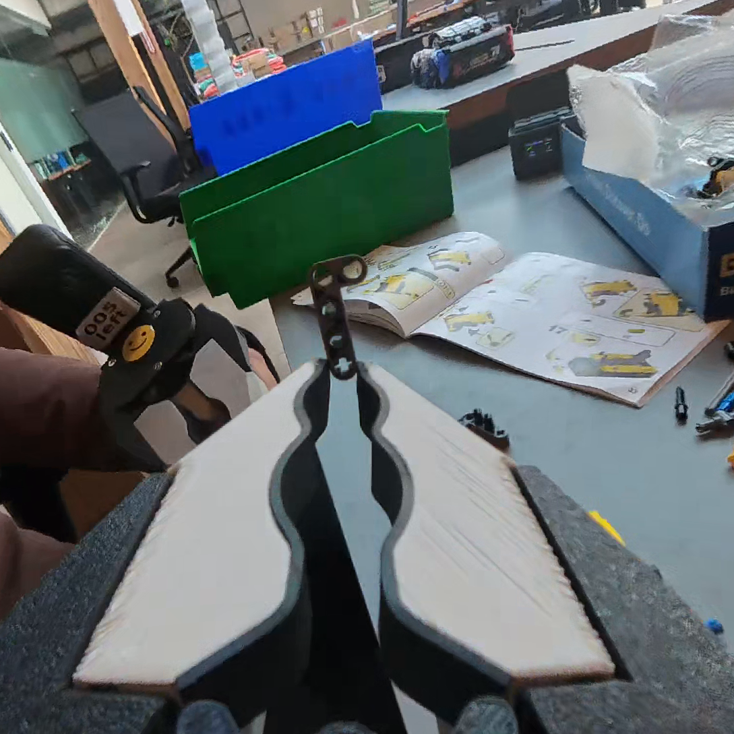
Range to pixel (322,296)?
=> 0.142 m
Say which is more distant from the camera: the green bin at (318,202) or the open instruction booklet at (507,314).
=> the green bin
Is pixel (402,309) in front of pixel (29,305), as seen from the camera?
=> no
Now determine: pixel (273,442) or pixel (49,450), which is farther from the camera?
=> pixel (49,450)
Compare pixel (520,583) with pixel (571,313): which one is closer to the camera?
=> pixel (520,583)
